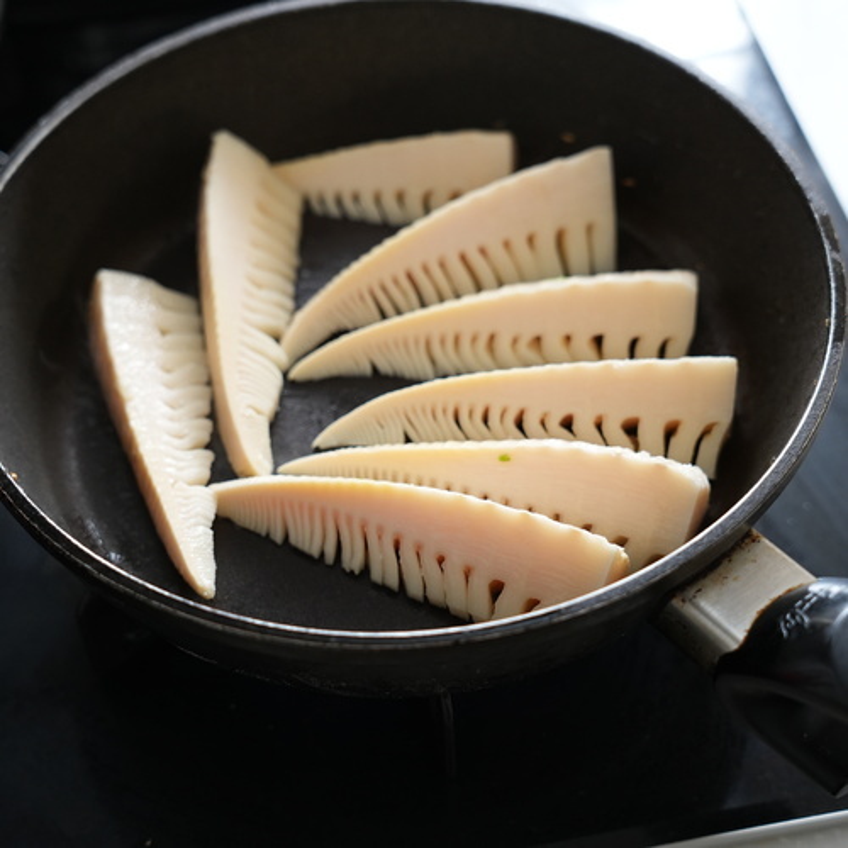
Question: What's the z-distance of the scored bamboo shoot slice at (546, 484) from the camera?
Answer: About 20 in.

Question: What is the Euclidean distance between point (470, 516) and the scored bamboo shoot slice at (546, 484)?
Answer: That's roughly 1 in.

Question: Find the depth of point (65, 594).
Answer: About 22 in from the camera.

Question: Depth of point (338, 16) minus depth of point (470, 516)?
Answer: About 5 in further away.

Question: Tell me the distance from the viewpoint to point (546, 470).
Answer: 20 in from the camera.

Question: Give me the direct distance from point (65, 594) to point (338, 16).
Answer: My estimate is 9 in.

